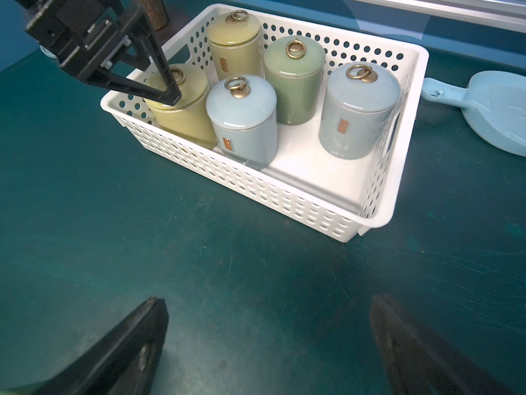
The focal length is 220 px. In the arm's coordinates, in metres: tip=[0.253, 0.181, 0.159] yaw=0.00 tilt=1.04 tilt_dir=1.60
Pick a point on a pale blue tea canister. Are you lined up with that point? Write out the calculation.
Pale blue tea canister: pixel (241, 99)
Going straight down, the gripper lands at: (276, 331)
Gap right in the picture ≈ -0.033 m
Gap up in the picture ≈ 0.202 m
Picture right, in the arm's axes = (cos(yaw), sin(yaw)) = (cos(0.00), sin(0.00)) = (1.000, 0.000)
Picture up, in the arm's axes = (-sin(yaw), cos(yaw)) = (0.000, 1.000)
Move = gap right × picture right + gap up × picture up = -0.033 × (1.000, 0.000) + 0.202 × (0.000, 1.000) = (-0.033, 0.202) m
Goal = tip + move = (0.253, 0.181) + (-0.033, 0.202) = (0.220, 0.383) m
Length of the move = √((-0.033)² + 0.202²) = 0.205 m
Lined up (within 0.02 m)? 0.205 ≥ 0.02, so no
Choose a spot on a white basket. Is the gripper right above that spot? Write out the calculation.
White basket: pixel (338, 195)
Going straight down, the gripper lands at: (276, 331)
Gap right in the picture ≈ 0.085 m
Gap up in the picture ≈ 0.143 m
Picture right, in the arm's axes = (cos(yaw), sin(yaw)) = (cos(0.00), sin(0.00)) = (1.000, 0.000)
Picture up, in the arm's axes = (-sin(yaw), cos(yaw)) = (0.000, 1.000)
Move = gap right × picture right + gap up × picture up = 0.085 × (1.000, 0.000) + 0.143 × (0.000, 1.000) = (0.085, 0.143) m
Goal = tip + move = (0.253, 0.181) + (0.085, 0.143) = (0.338, 0.324) m
Length of the move = √(0.085² + 0.143²) = 0.166 m
Lined up (within 0.02 m)? 0.166 ≥ 0.02, so no
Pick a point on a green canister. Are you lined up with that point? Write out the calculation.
Green canister: pixel (294, 55)
Going straight down, the gripper lands at: (276, 331)
Gap right in the picture ≈ 0.029 m
Gap up in the picture ≈ 0.274 m
Picture right, in the arm's axes = (cos(yaw), sin(yaw)) = (cos(0.00), sin(0.00)) = (1.000, 0.000)
Picture up, in the arm's axes = (-sin(yaw), cos(yaw)) = (0.000, 1.000)
Move = gap right × picture right + gap up × picture up = 0.029 × (1.000, 0.000) + 0.274 × (0.000, 1.000) = (0.029, 0.274) m
Goal = tip + move = (0.253, 0.181) + (0.029, 0.274) = (0.282, 0.455) m
Length of the move = √(0.029² + 0.274²) = 0.276 m
Lined up (within 0.02 m)? 0.276 ≥ 0.02, so no
